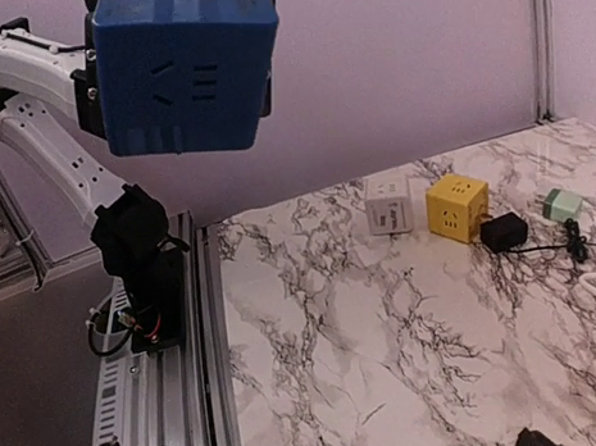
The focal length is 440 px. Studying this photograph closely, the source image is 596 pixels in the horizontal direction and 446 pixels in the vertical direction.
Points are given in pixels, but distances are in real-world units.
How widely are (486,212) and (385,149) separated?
11.65 inches

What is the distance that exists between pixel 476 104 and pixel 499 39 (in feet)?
0.453

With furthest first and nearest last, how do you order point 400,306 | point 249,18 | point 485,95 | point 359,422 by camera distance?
point 485,95
point 400,306
point 359,422
point 249,18

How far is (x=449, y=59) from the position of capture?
729mm

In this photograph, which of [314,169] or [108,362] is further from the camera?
[314,169]

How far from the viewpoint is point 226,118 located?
0.518 feet

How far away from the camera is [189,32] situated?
12.6 cm

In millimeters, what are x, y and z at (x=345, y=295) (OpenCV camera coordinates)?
(53, 81, 491)

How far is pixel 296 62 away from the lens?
26.59 inches

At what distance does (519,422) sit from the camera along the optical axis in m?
0.306

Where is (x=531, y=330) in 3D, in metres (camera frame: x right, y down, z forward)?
(0.226, 0.102, 0.380)

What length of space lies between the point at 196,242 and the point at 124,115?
537mm

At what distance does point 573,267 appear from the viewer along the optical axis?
1.408ft

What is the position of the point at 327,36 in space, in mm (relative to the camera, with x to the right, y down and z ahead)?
(45, -299, 667)

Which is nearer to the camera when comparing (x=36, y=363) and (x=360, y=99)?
(x=36, y=363)

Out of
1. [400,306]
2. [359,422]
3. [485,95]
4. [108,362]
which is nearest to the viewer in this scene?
[359,422]

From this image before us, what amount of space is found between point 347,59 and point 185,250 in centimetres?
39.8

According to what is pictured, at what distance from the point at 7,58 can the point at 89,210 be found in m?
0.196

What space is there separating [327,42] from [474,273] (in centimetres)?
42.9

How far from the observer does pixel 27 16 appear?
534 mm

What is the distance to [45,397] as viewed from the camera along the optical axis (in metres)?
0.457

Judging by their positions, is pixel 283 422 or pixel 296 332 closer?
pixel 283 422

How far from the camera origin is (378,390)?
14.72 inches
